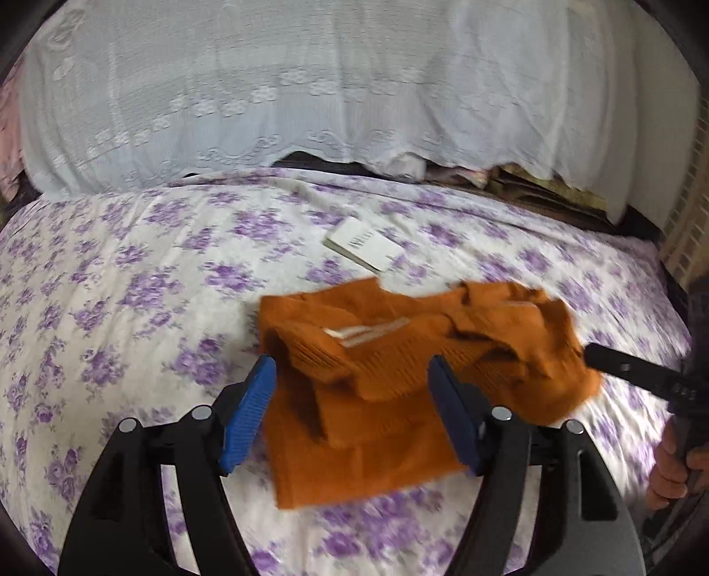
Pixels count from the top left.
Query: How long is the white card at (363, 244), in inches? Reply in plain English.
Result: The actual length of the white card at (363, 244) is close to 3.4in.
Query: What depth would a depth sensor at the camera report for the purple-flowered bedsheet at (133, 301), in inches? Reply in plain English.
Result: The camera is separated from the purple-flowered bedsheet at (133, 301) by 8.1in.
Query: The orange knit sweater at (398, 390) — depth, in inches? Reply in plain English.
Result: The distance between the lens and the orange knit sweater at (398, 390) is 5.9in.
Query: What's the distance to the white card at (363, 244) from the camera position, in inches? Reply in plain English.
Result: Seen from the camera, the white card at (363, 244) lies at a depth of 13.0in.
